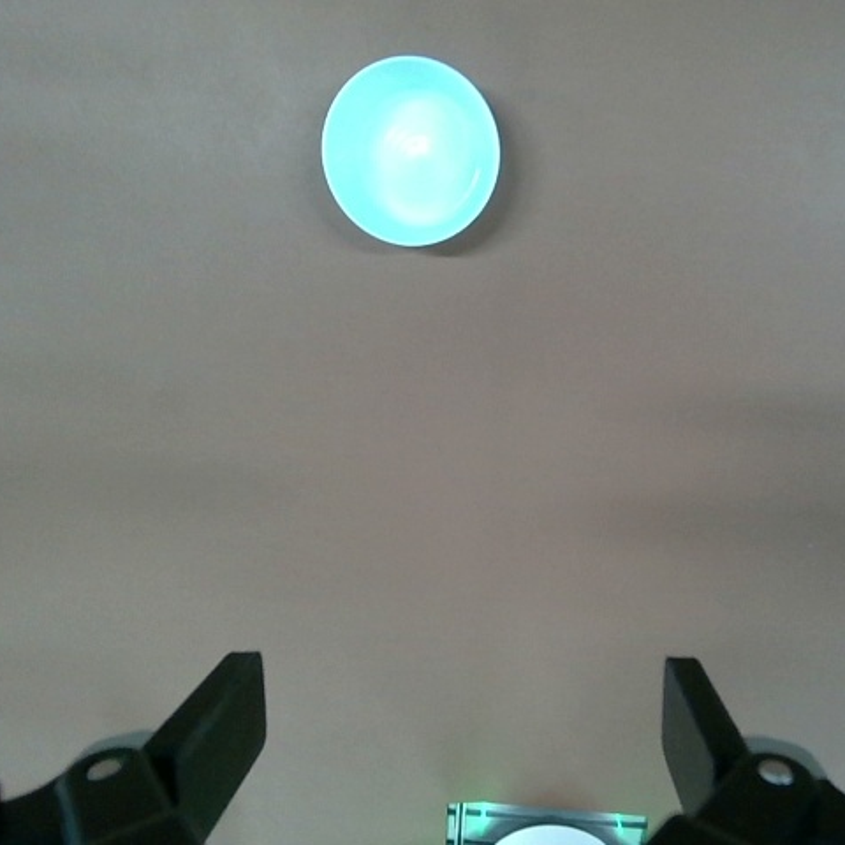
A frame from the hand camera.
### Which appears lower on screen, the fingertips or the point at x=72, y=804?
The point at x=72, y=804

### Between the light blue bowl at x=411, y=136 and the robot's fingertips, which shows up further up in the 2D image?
The light blue bowl at x=411, y=136

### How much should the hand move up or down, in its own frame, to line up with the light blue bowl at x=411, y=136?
Up: 22.9 cm

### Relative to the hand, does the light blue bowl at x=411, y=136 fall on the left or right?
Left

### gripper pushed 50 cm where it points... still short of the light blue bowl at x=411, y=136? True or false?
False

